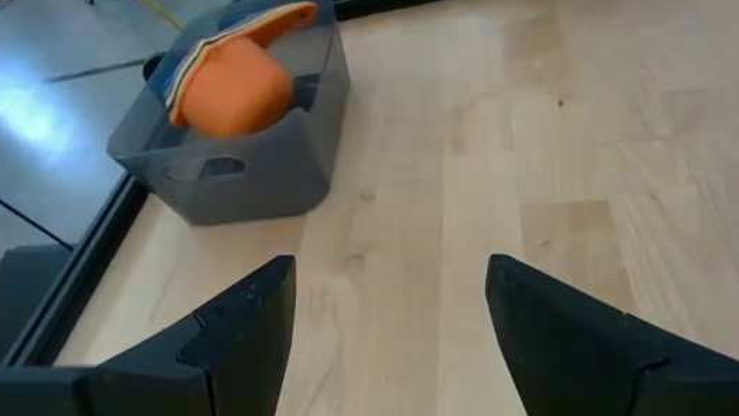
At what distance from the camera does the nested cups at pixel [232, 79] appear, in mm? The picture puts the nested cups at pixel [232, 79] at a depth of 324 mm.
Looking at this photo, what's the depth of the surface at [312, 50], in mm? Measured from the camera, the surface at [312, 50] is 387 mm away.
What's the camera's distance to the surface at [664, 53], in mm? The surface at [664, 53] appears at a camera distance of 334 mm.
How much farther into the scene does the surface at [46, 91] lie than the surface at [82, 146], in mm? The surface at [46, 91] sits deeper in the scene than the surface at [82, 146], by 603 mm.
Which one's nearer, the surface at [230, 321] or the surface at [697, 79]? Of the surface at [230, 321] and the surface at [697, 79], the one in front from the camera's view is the surface at [230, 321].
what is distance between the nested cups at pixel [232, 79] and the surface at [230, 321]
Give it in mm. The surface at [230, 321] lies at a distance from the nested cups at pixel [232, 79] of about 286 mm.
